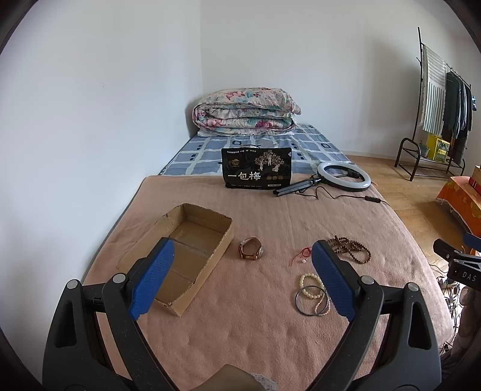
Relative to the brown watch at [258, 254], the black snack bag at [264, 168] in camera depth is farther.
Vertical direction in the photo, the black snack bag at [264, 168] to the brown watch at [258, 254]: down.
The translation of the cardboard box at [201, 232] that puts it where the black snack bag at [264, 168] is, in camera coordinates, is 0.185 m right, 0.185 m up and 0.142 m forward.
